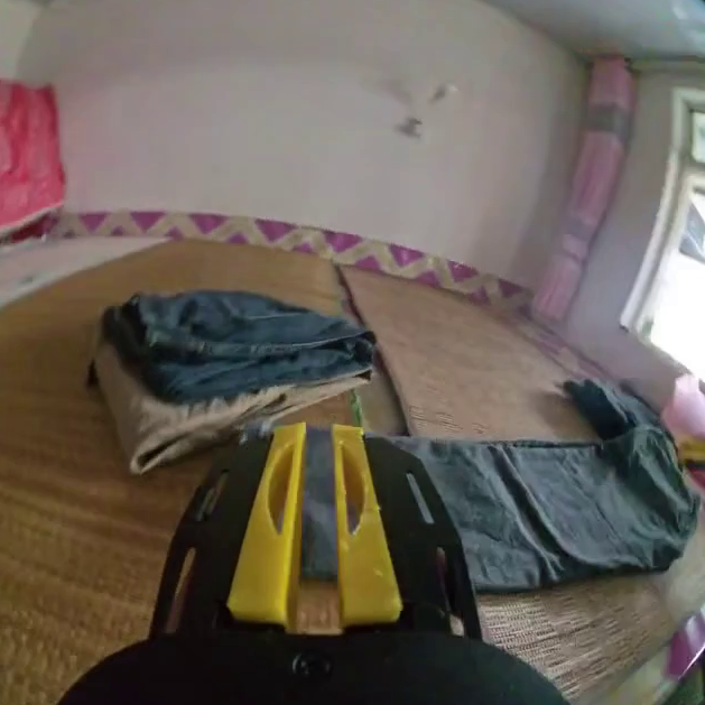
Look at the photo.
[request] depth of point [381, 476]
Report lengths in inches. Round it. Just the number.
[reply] 4
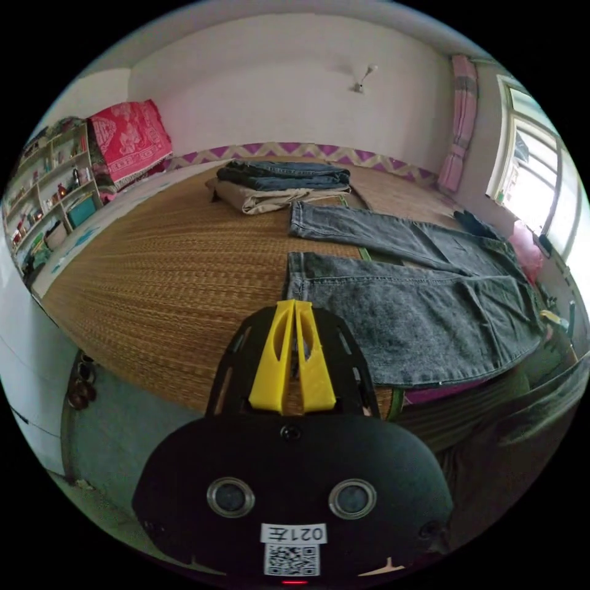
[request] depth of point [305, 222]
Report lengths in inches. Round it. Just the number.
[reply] 15
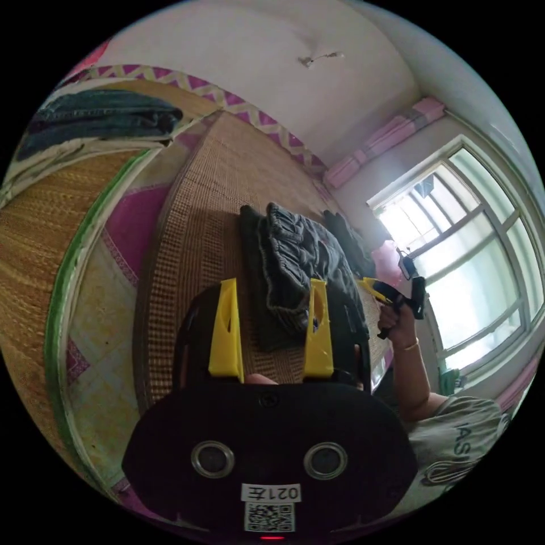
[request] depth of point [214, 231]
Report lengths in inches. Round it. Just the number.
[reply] 11
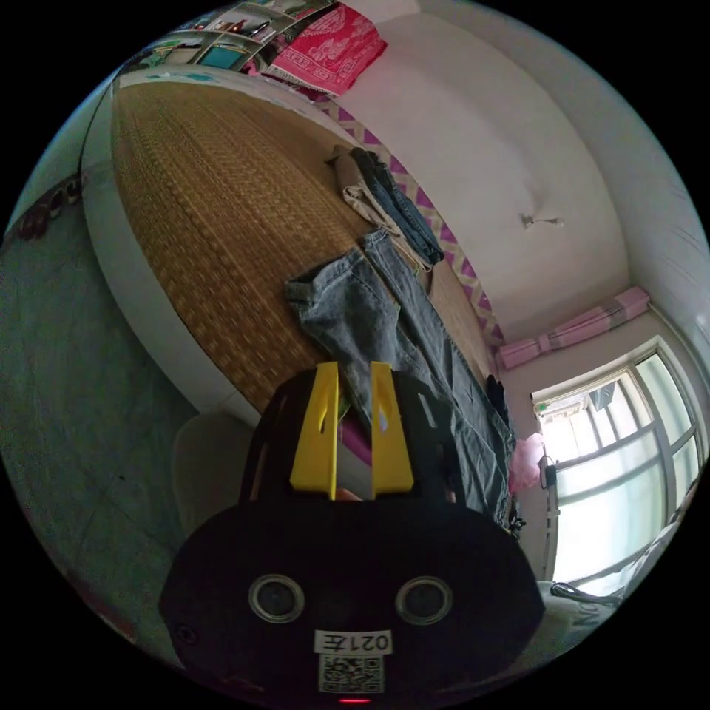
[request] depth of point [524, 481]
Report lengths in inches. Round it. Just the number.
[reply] 42
